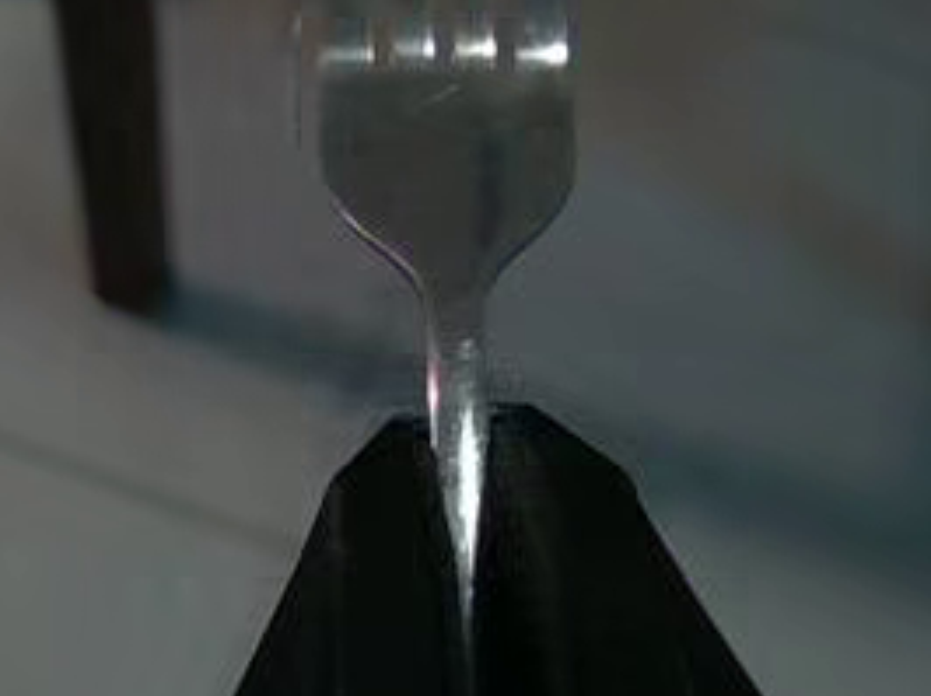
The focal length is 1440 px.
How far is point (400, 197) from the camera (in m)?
0.126
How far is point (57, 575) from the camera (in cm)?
83.4
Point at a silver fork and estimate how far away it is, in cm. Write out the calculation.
Location: (446, 103)
Opposite edges: (322, 175), (573, 166)
Apparent span = √((573 - 322)² + (175 - 166)²) = 251 px
Real span ≈ 2.3 cm
Distance from the camera = focal length × real span / apparent span = 1440 × 2.3 / 251 = 13.2 cm
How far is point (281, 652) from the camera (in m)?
0.082
